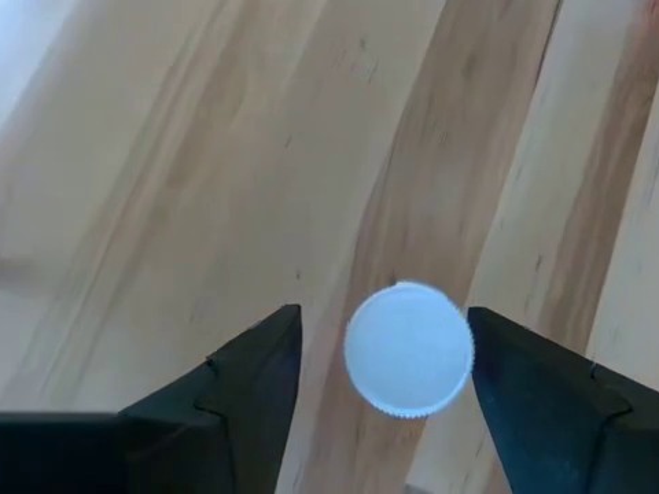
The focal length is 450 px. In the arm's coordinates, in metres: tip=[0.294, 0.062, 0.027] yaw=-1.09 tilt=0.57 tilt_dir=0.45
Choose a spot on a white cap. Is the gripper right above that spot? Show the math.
White cap: pixel (409, 349)
Spot straight below the gripper: (392, 328)
Offset right in the image ≈ 0.002 m
Offset up in the image ≈ -0.005 m
Image right, in the arm's axes = (cos(yaw), sin(yaw)) = (cos(-1.09), sin(-1.09)) = (0.462, -0.887)
Image up, in the arm's axes = (-sin(yaw), cos(yaw)) = (0.887, 0.462)
Move = offset right × image right + offset up × image up = 0.002 × (0.462, -0.887) + (-0.005) × (0.887, 0.462) = (-0.004, -0.004) m
Goal = tip + move = (0.294, 0.062) + (-0.004, -0.004) = (0.290, 0.058) m
Distance to move = √((-0.004)² + (-0.004)²) = 0.006 m
Lined up (within 0.02 m)? 0.006 < 0.02, so yes
